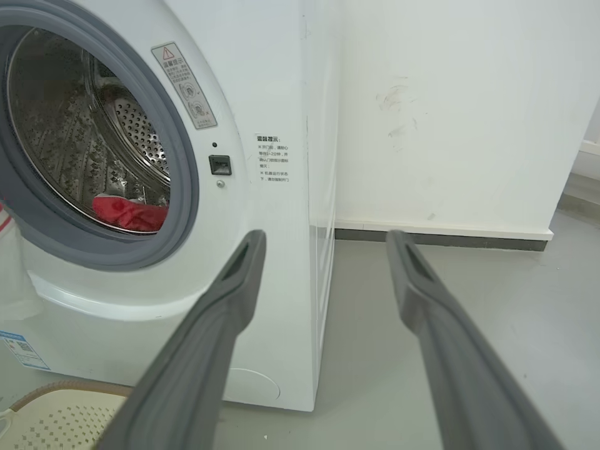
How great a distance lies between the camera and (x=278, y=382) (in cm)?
51.9

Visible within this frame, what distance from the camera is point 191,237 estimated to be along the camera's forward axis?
40.9cm

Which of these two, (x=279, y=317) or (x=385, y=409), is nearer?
(x=279, y=317)

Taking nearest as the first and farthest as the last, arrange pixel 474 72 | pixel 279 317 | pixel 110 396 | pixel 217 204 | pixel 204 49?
pixel 204 49, pixel 217 204, pixel 279 317, pixel 110 396, pixel 474 72

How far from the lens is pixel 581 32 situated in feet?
2.05

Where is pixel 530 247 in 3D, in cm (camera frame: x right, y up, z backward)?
(73.1, -7.2, -92.4)

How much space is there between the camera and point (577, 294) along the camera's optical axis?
2.513 feet

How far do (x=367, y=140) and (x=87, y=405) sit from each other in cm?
83.3

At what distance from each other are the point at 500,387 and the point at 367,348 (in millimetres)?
679

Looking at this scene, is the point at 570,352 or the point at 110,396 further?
the point at 570,352

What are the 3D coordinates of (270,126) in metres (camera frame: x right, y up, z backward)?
(-0.027, 0.093, -0.293)

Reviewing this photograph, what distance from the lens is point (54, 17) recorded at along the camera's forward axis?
0.29 metres

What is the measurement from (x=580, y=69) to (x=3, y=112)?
1.13 metres

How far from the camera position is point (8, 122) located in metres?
0.47

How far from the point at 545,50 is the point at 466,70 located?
0.17m

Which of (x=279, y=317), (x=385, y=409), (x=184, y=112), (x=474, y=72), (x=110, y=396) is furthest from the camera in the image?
(x=474, y=72)

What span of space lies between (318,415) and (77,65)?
83.7 cm

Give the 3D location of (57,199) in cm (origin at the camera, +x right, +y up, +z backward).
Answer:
(-39.5, 4.2, -52.4)

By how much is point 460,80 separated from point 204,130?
2.297 feet

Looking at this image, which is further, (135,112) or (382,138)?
(382,138)

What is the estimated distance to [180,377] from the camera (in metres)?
0.07

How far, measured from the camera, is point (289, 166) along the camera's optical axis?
1.019 ft

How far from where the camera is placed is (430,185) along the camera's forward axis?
894 mm
